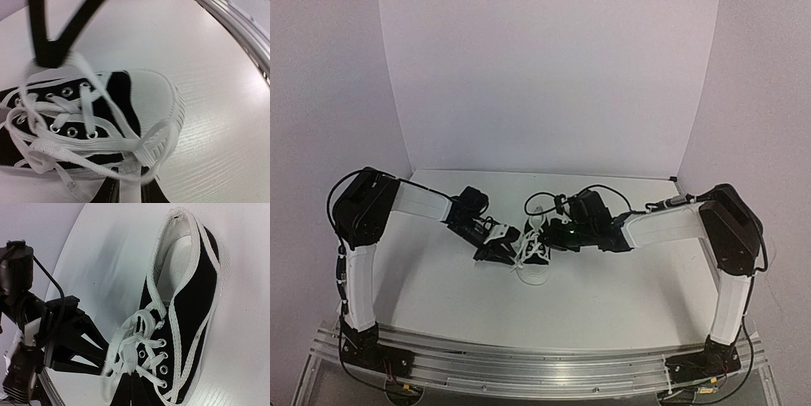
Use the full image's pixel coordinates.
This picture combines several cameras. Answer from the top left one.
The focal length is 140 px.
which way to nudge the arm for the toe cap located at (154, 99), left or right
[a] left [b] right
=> b
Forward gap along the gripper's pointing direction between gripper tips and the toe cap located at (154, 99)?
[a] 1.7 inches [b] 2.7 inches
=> a
